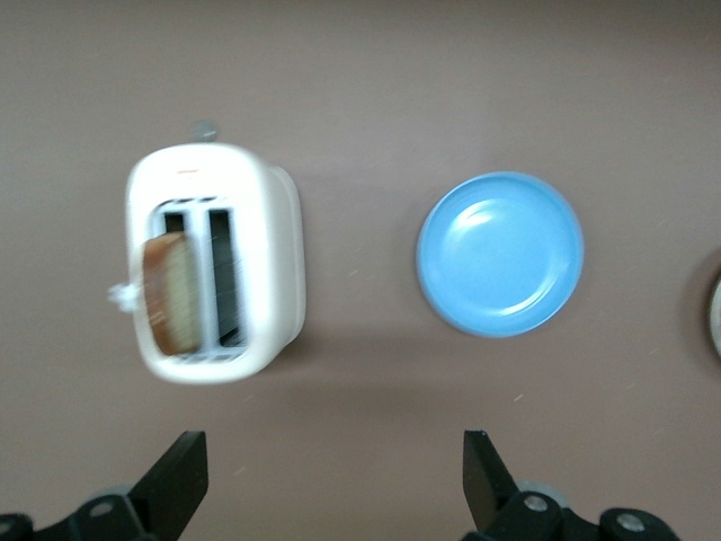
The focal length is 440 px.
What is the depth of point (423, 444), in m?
0.572
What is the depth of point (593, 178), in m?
0.542
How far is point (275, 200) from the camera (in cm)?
43.2
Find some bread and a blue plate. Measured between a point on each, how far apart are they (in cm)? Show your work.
Bread: pixel (169, 259), depth ≈ 35.2 cm
Blue plate: pixel (499, 256), depth ≈ 54.3 cm
Offset across the image ≈ 32.6 cm
Depth offset = 54.3 - 35.2 = 19.1 cm
Straight-line distance = √(offset across the image² + depth offset²) = √(32.6² + 19.1²) = 37.8 cm
